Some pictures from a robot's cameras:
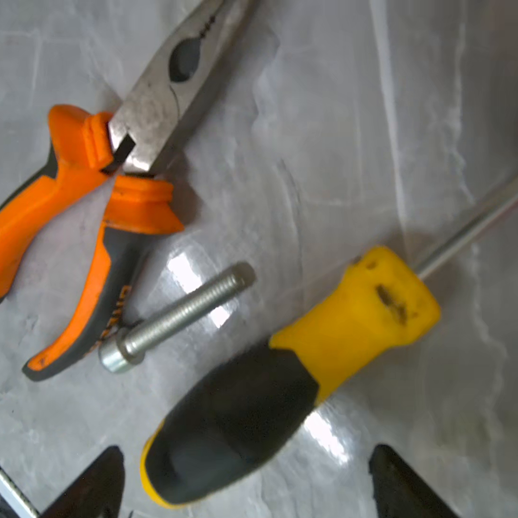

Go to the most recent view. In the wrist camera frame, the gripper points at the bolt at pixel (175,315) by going up.
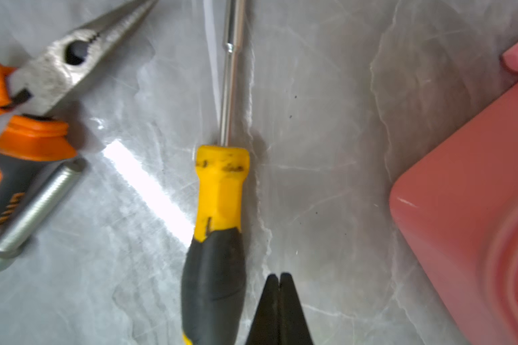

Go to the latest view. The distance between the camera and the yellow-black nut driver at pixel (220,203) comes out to 106 millimetres.
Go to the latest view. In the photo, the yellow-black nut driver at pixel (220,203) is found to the left of the gripper.
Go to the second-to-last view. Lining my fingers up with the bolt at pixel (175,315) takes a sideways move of 24 millimetres to the left.
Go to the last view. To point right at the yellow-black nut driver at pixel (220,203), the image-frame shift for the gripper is up.
